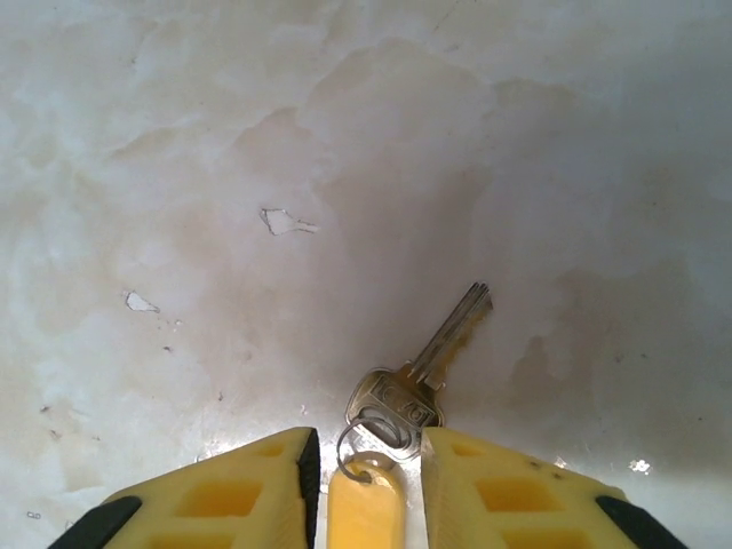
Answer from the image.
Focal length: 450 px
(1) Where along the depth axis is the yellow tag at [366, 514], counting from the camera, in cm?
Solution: 11.9cm
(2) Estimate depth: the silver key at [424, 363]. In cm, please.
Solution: 11.9cm
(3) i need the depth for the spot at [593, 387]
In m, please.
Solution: 0.111m
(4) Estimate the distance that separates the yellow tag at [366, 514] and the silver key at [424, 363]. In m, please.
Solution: 0.043m
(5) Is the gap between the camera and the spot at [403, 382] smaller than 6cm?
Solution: no
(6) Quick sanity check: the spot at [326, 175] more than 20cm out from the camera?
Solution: no
